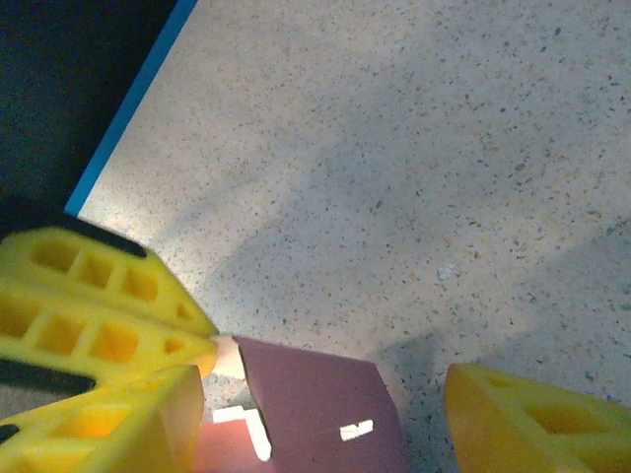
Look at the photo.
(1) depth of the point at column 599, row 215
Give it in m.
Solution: 0.185 metres
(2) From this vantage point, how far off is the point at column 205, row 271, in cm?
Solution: 33.7 centimetres
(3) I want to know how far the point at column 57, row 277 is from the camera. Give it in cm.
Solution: 9.9 centimetres
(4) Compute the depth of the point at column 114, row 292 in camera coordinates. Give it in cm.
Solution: 10.6 centimetres
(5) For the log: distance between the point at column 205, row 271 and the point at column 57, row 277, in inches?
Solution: 9.5 inches
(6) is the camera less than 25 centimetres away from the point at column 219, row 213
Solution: no
